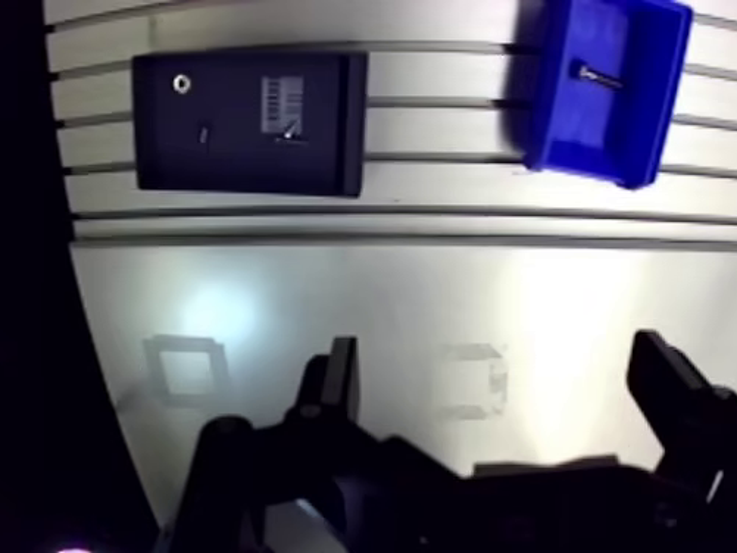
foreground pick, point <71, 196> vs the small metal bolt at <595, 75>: the small metal bolt at <595, 75>
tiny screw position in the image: <203, 137>
